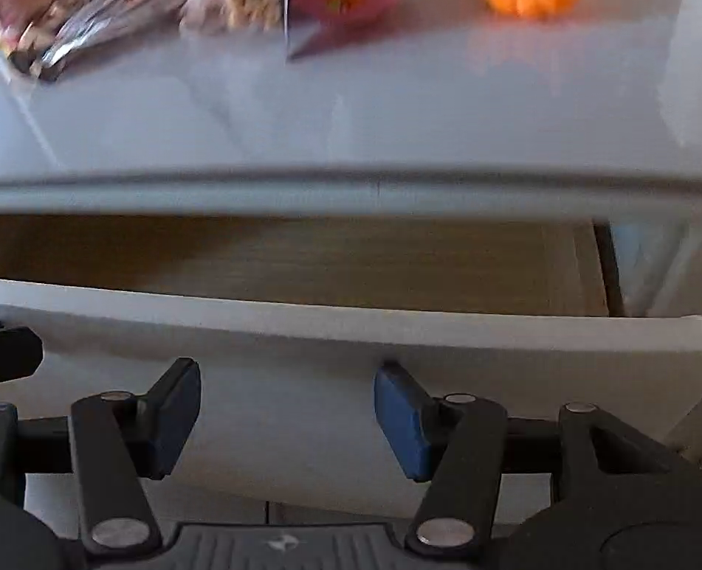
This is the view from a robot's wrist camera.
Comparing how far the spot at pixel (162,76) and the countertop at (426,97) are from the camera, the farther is the spot at pixel (162,76).
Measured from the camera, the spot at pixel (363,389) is 12.4 centimeters away.
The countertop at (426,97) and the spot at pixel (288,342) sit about 12.4 centimeters from each other.
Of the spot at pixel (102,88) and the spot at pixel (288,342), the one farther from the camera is the spot at pixel (102,88).
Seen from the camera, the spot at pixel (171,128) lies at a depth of 20.8 centimeters.
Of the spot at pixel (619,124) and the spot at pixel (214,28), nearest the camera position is the spot at pixel (619,124).
